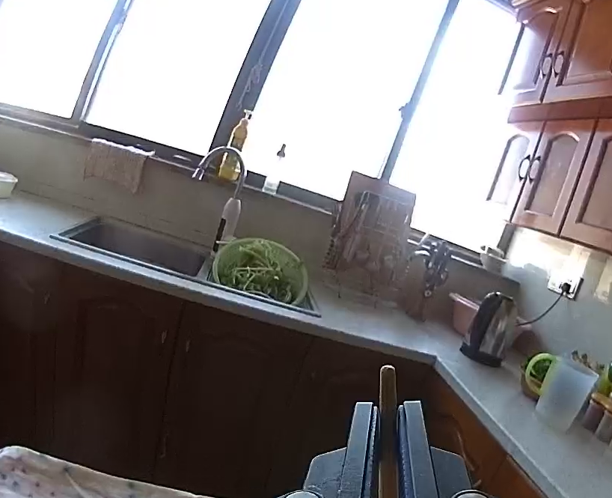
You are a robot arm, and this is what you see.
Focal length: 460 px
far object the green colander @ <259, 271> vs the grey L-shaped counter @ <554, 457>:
green colander
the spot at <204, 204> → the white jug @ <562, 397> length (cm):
131
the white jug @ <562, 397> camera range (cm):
95
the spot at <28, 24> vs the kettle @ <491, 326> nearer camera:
kettle @ <491, 326>
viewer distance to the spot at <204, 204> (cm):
164
